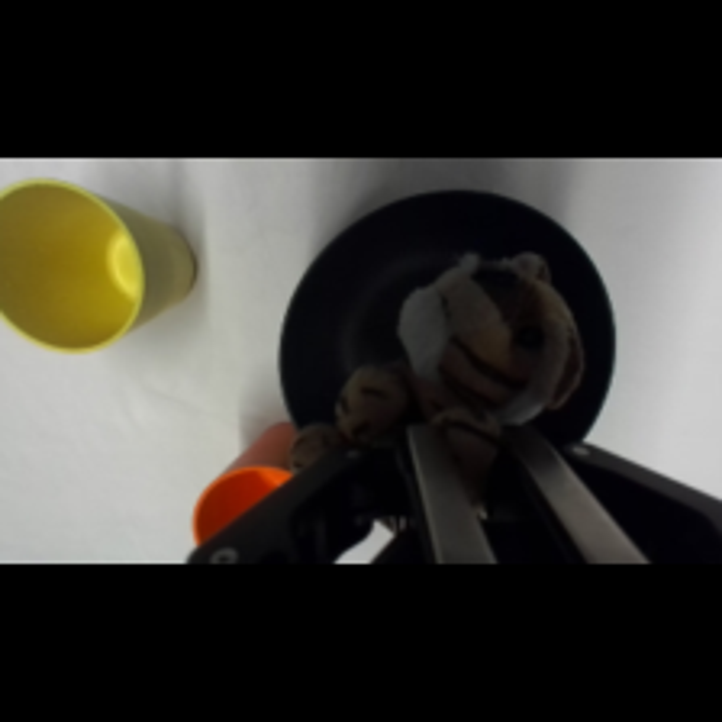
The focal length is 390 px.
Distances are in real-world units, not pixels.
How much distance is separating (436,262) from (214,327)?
0.504 feet

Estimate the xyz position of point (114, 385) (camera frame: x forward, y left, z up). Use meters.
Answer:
(0.278, 0.177, -0.014)

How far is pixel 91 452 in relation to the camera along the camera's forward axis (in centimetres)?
29.2

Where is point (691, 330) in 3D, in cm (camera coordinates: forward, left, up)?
(25.8, -21.8, 2.4)

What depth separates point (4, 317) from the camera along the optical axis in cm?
18.5

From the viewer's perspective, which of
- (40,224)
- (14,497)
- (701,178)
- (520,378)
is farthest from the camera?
(14,497)

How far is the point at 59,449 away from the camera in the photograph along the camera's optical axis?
0.292m

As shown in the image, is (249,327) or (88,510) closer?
(249,327)

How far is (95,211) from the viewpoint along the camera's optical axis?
0.221m

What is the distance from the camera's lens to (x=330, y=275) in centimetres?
21.2

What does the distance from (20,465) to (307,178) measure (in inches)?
11.86

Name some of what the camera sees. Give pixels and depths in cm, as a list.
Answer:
- small orange plastic cup (243, 491): 25.4 cm
- white table (211, 404): 28.0 cm
- small tan-and-brown striped toy tiger (485, 346): 11.8 cm
- yellow-green plastic cup (72, 265): 22.9 cm
- round matte black bowl (330, 307): 23.5 cm

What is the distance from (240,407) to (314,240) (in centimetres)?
12.8

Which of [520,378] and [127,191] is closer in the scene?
[520,378]

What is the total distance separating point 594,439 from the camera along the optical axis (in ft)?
0.915

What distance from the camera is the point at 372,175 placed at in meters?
0.238

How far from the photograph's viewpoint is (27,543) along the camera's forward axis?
31.5 cm

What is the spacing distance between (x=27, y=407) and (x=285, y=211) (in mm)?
237
